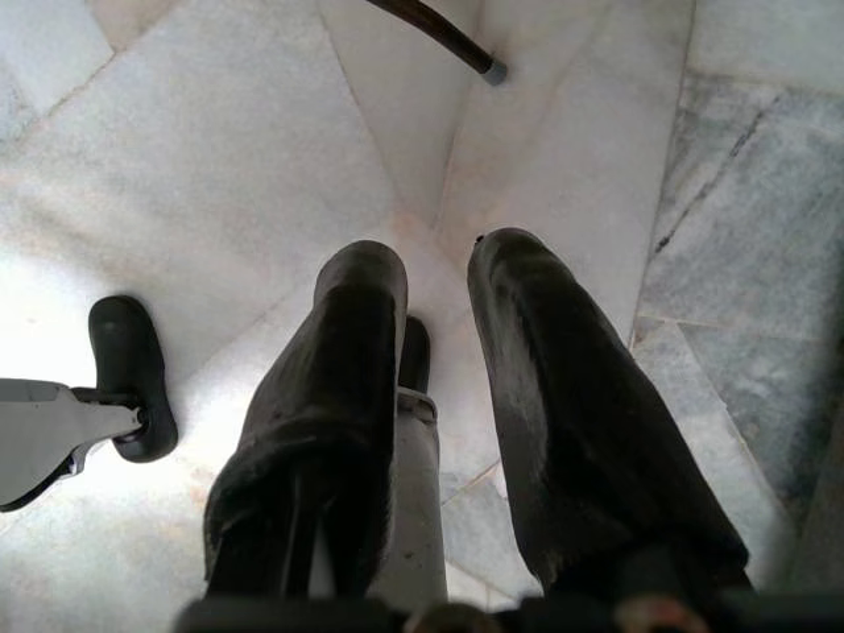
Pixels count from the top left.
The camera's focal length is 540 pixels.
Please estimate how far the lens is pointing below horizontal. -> about 83°
